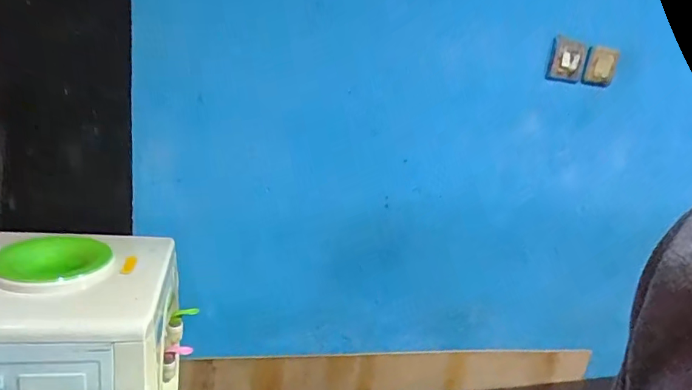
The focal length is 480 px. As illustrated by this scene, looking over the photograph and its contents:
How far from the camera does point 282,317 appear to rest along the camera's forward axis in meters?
1.068

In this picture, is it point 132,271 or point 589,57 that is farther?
point 589,57

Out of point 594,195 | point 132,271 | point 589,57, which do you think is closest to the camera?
point 132,271

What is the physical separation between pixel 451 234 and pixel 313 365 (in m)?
0.449

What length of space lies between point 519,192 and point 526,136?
136 millimetres

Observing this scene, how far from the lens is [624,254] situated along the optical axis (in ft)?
4.074

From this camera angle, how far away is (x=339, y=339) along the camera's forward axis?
1120mm

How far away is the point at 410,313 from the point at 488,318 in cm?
21.3

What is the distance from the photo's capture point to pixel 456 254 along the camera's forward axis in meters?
1.173

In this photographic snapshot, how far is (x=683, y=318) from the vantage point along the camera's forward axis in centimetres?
21.4

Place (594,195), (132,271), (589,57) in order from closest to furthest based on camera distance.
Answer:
1. (132,271)
2. (589,57)
3. (594,195)

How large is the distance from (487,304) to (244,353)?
608 mm

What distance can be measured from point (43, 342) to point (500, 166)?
0.939m

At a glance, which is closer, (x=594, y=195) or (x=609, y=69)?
(x=609, y=69)

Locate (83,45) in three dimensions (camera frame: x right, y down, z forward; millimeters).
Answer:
(-435, -248, 792)

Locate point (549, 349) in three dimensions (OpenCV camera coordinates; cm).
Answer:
(52.8, 40.2, 124.4)

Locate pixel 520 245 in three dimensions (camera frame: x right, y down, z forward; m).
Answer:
(0.437, 0.127, 1.198)

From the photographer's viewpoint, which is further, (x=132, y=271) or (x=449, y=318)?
(x=449, y=318)

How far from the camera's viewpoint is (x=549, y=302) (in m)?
1.237

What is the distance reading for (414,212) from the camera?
3.598 ft

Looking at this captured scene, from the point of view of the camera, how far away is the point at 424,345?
3.895 ft

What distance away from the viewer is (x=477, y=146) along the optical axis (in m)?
1.088

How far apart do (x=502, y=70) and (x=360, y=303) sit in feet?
1.978
